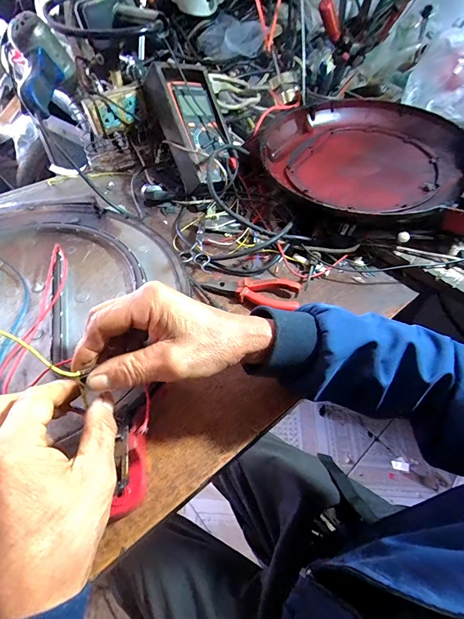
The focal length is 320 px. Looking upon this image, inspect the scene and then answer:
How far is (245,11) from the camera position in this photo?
2.637ft

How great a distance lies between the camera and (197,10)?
79.2 cm

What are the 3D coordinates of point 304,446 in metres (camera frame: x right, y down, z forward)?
(0.250, 0.471, 1.103)

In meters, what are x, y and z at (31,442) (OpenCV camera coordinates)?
(-0.112, 0.075, 0.180)

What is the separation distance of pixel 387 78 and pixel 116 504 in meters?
0.989

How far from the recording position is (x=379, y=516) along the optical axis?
1.674ft

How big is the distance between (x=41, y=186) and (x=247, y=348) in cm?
59.6

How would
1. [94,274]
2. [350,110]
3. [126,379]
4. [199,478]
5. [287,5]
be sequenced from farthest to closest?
[287,5] → [350,110] → [94,274] → [199,478] → [126,379]

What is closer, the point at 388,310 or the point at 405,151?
the point at 388,310

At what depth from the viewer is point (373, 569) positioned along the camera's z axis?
243 mm

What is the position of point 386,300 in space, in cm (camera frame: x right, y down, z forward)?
(22.6, -1.4, 46.7)

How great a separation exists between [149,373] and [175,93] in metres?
0.532

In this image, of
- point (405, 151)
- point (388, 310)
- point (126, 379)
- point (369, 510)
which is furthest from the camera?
point (405, 151)

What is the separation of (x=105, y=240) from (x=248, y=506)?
1.725ft

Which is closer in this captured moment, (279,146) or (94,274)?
(94,274)

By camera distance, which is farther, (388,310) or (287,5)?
(287,5)

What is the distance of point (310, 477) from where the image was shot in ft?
1.854

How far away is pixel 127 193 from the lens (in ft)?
1.987

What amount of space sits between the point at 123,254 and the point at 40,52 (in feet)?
1.175

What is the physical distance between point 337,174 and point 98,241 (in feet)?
1.417

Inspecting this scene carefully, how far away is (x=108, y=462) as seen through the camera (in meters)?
0.207

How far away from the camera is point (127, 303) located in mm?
231

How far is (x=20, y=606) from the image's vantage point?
0.502 feet
